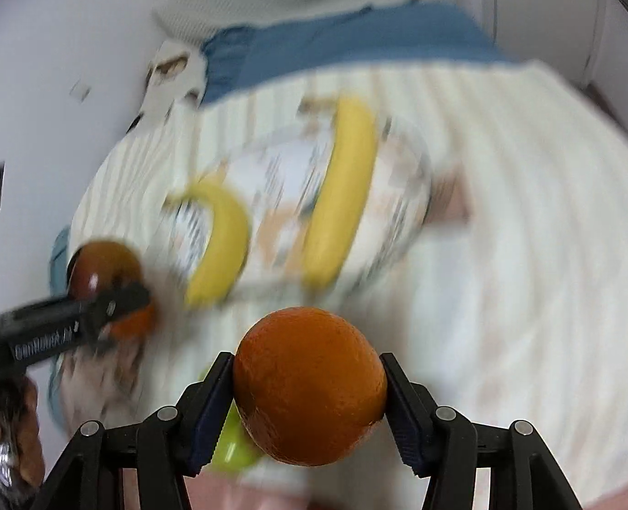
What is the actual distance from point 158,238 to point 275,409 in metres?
0.275

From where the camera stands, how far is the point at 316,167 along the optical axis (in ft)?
0.856

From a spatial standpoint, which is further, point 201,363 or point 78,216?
point 78,216

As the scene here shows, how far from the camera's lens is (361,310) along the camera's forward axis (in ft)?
0.641

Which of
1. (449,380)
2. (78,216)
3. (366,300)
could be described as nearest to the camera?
(449,380)

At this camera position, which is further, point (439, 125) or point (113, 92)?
point (113, 92)

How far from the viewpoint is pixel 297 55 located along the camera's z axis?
893 millimetres

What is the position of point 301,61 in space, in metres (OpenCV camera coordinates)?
(-0.038, -0.718, 0.864)

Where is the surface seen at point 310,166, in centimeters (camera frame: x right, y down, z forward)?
(-0.3, -8.5, 26.3)

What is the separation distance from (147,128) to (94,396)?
1.047 metres

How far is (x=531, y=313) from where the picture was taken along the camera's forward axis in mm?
135

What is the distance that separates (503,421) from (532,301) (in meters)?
0.077

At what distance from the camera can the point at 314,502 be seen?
159 millimetres

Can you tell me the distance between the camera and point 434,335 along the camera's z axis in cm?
16.2

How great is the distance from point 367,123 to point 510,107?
15.6cm

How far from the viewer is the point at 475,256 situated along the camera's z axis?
0.168 metres

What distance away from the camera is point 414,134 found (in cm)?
22.9

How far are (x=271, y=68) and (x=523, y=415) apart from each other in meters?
1.172

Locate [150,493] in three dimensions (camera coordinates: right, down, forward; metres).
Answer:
(-0.036, 0.051, 0.036)

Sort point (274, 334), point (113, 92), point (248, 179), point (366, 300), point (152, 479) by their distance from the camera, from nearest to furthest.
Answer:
point (152, 479)
point (274, 334)
point (366, 300)
point (248, 179)
point (113, 92)

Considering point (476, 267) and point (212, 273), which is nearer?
point (476, 267)

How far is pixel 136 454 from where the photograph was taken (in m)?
0.048

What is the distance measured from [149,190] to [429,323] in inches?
13.80
